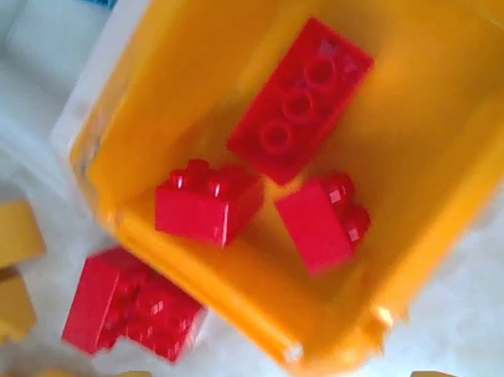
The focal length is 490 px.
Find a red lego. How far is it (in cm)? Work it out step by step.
Location: (296, 112)
Opposite edges: (257, 168), (345, 39)
Span in pixels = sqrt((345 - 257)^2 + (168 - 39)^2) = 156 px
Physical span: about 6.3 cm
Distance from the camera = focal length * physical span / span in pixels = 490 * 6.3 / 156 = 19.8 cm
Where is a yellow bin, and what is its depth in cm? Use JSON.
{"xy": [486, 10], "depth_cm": 19.7}
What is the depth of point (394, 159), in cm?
21.7
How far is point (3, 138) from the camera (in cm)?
22.3
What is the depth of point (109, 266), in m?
0.229
